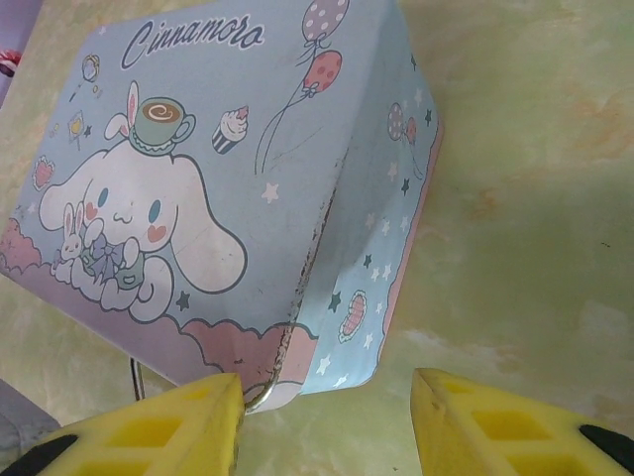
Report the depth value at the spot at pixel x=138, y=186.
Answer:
I'd say 0.139 m.
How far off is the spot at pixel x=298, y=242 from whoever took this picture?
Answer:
Depth: 0.099 m.
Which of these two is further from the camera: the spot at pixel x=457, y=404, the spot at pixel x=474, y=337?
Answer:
The more distant is the spot at pixel x=474, y=337.
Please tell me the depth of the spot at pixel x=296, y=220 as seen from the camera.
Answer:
The depth is 0.101 m.
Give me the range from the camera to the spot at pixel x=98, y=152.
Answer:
The depth is 0.160 m.
